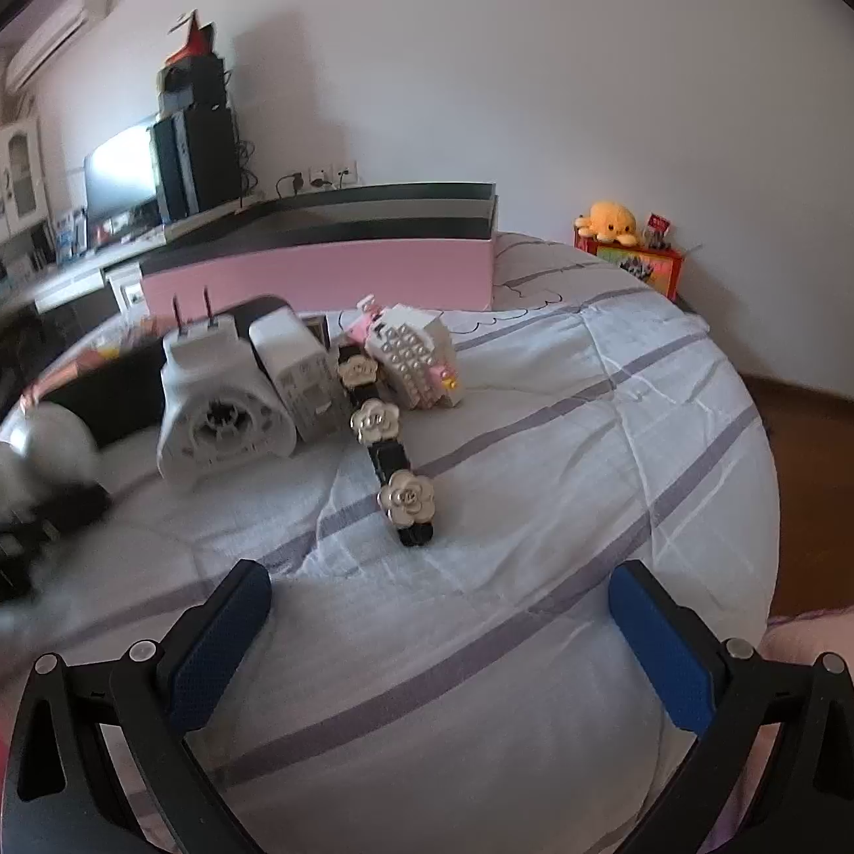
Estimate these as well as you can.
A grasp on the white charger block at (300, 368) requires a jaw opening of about 0.022 metres.
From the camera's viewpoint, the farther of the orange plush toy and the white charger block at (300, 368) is the orange plush toy.
